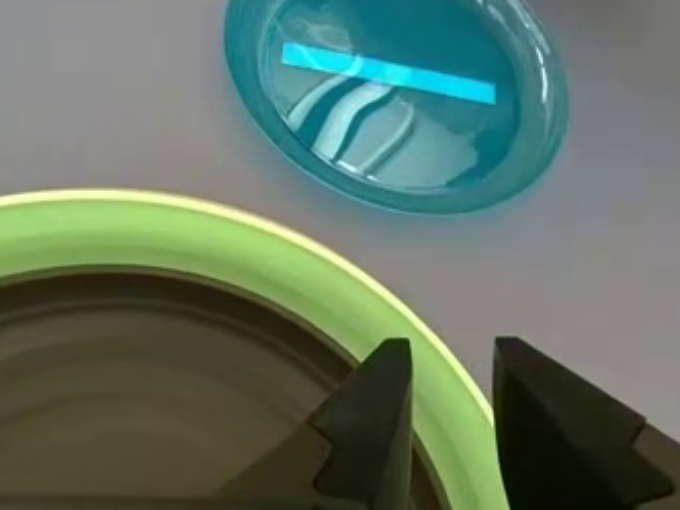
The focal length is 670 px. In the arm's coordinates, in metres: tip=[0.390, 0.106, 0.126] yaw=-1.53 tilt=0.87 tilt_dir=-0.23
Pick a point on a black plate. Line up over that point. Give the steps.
Black plate: pixel (33, 427)
Where the gripper would land: (302, 480)
Offset right in the picture ≈ -0.086 m
Offset up in the picture ≈ 0.013 m
Picture right, in the arm's axes = (cos(yaw), sin(yaw)) = (cos(-1.53), sin(-1.53)) = (0.041, -0.999)
Picture up, in the arm's axes = (-sin(yaw), cos(yaw)) = (0.999, 0.041)
Move = offset right × picture right + offset up × picture up = -0.086 × (0.041, -0.999) + 0.013 × (0.999, 0.041) = (0.009, 0.086) m
New position = tip + move = (0.390, 0.106) + (0.009, 0.086) = (0.399, 0.192) m
Distance to move = √(0.009² + 0.086²) = 0.086 m
Lined up before the move (within 0.02 m)? 0.086 ≥ 0.02, so no
